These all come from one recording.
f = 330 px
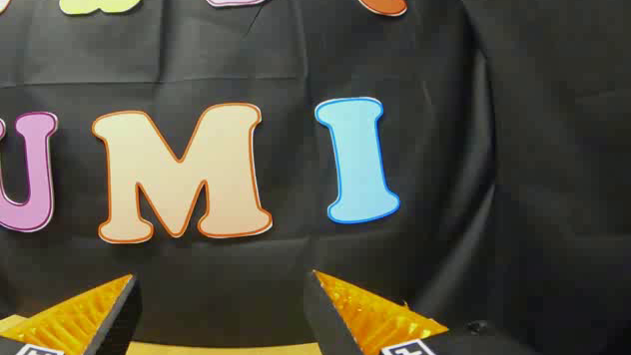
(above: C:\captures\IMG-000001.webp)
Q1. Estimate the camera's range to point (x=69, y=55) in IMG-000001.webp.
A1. Around 19.2 inches.

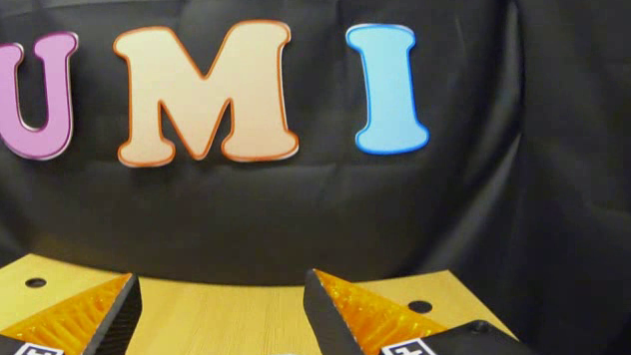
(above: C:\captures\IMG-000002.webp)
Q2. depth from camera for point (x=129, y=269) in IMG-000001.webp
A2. Around 22.1 inches.

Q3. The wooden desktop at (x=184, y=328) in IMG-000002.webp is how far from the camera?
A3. Around 19.6 inches.

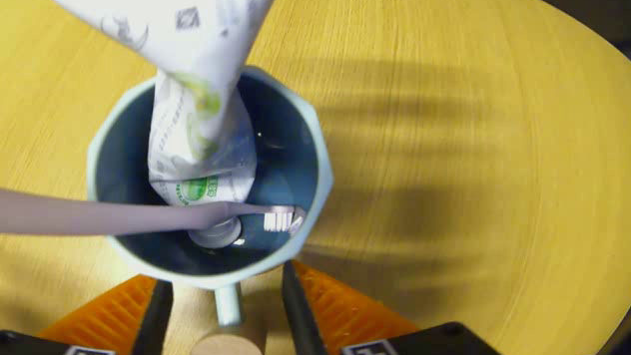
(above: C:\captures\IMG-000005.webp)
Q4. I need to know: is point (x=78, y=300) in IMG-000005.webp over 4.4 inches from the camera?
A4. Yes.

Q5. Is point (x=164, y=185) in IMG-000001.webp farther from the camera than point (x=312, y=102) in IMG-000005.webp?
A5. Yes.

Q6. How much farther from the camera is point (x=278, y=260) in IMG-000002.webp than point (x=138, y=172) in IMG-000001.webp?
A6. 5.1 inches.

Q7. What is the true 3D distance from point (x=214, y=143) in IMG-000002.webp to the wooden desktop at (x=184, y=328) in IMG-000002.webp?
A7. Around 16.1 inches.

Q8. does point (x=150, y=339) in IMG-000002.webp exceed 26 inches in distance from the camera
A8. No.

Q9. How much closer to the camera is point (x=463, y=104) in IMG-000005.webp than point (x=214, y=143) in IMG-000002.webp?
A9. 13.5 inches.

